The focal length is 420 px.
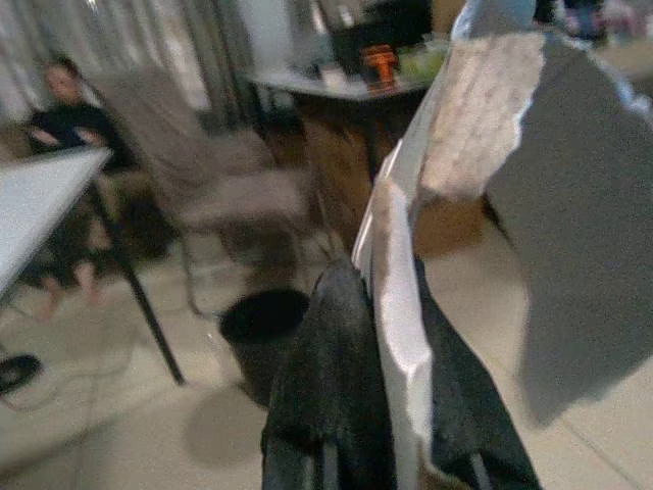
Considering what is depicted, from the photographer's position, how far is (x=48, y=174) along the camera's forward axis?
0.976 metres

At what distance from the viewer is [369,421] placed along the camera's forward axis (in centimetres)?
6.0

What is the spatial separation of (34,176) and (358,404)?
1161 millimetres

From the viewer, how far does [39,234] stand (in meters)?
0.653

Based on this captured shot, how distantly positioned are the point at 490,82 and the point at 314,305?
0.167 ft

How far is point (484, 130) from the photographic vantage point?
0.075 meters

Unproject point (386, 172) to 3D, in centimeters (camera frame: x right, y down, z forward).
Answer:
(1.1, -1.5, 8.3)

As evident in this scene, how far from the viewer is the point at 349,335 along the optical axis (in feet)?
0.218

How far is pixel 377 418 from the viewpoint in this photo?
6.1 cm

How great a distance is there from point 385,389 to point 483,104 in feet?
0.171

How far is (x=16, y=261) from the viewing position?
566 mm

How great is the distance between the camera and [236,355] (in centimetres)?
106.6

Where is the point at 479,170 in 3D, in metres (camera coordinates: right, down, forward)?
(0.028, -0.014, 0.077)

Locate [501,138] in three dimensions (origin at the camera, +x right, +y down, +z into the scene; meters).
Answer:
(0.031, -0.019, 0.074)

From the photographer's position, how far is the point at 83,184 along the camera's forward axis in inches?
36.45

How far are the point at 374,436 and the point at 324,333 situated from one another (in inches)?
0.66
